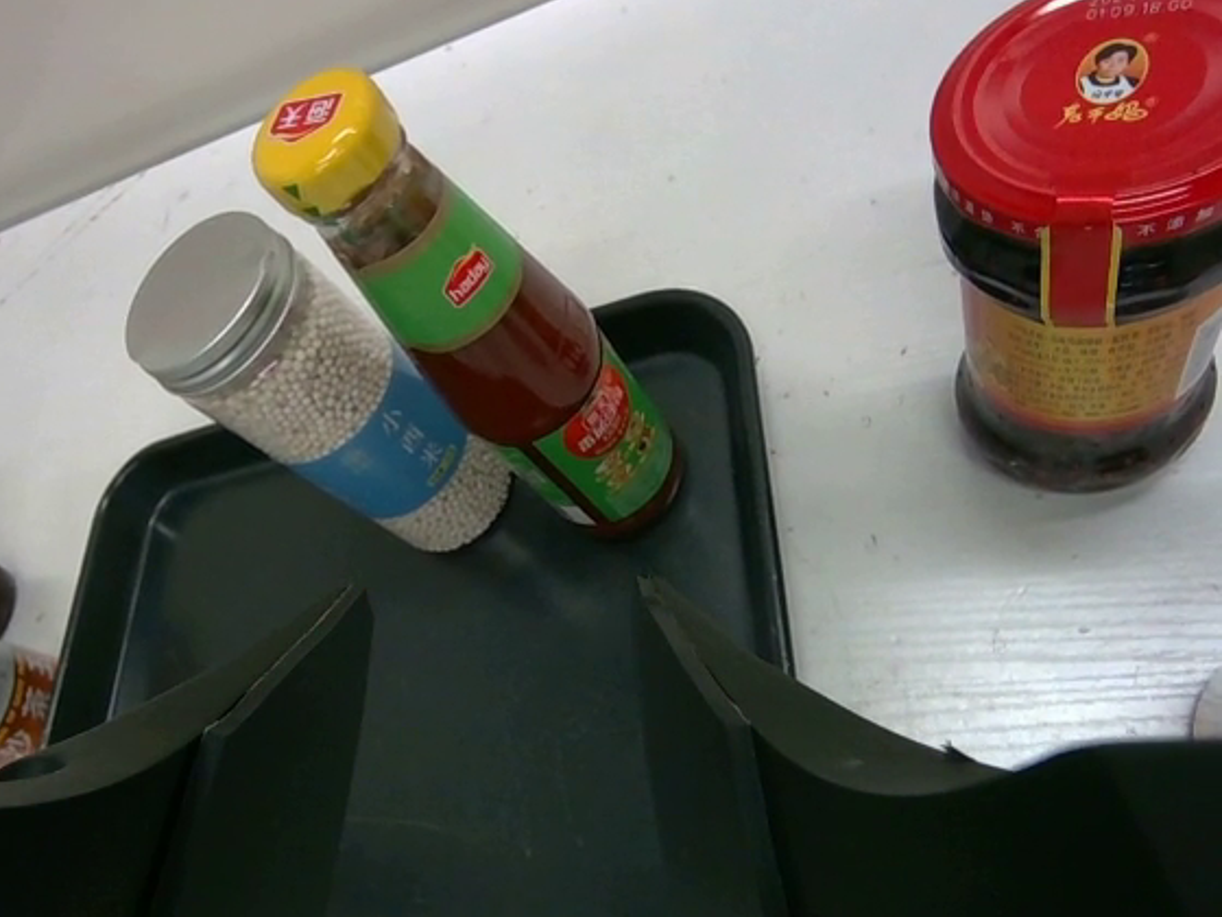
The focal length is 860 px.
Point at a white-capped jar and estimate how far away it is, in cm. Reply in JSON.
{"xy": [234, 324], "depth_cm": 23.9}
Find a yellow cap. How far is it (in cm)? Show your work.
Location: (332, 134)
Edge pixels: (273, 195), (378, 90)
Span in pixels = sqrt((378 - 273)^2 + (195 - 90)^2) = 148 px
Real span ≈ 3.2 cm
Depth = focal length * real span / span in pixels = 860 * 3.2 / 148 = 18.6 cm
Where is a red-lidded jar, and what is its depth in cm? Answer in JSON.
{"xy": [1079, 110], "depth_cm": 16.5}
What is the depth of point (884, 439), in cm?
29.5
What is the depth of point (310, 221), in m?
0.191
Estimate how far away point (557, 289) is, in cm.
24.2
